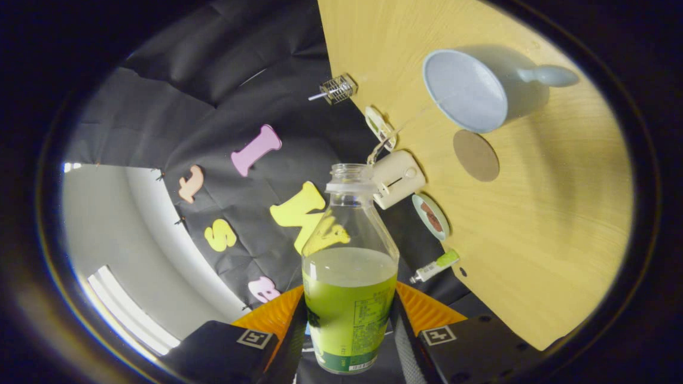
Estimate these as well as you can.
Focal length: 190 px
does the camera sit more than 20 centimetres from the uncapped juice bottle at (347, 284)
no
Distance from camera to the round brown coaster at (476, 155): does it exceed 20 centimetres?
yes
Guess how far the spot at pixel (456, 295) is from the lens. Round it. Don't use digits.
seventy-nine centimetres
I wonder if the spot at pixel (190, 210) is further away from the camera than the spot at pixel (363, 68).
yes
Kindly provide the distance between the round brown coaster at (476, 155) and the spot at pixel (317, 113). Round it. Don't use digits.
sixty-nine centimetres
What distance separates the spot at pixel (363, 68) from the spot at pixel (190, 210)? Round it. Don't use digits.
one hundred thirty-one centimetres
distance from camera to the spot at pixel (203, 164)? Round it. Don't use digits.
eighty-nine centimetres
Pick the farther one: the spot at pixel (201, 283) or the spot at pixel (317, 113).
the spot at pixel (201, 283)
